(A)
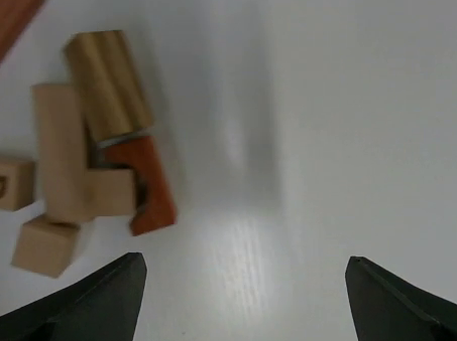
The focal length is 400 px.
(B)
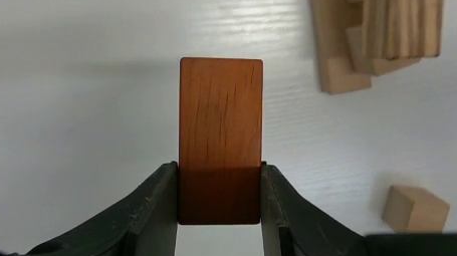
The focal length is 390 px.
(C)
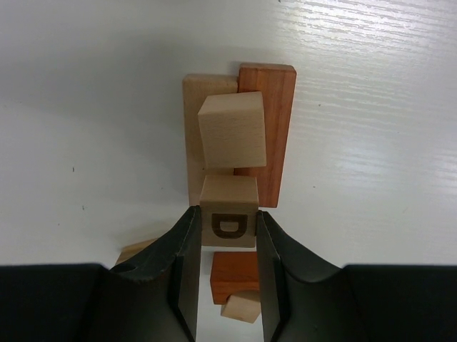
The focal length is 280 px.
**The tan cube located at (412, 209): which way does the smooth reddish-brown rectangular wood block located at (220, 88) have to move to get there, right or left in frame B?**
right

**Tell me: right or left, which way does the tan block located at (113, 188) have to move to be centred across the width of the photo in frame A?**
right

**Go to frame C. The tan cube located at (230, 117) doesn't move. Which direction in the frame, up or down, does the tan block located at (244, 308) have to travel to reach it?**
up

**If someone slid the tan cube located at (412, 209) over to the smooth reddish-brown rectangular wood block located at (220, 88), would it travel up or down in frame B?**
up

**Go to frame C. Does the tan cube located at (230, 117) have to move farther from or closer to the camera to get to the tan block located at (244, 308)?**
farther

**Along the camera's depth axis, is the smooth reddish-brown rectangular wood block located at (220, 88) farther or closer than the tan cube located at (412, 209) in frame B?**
closer

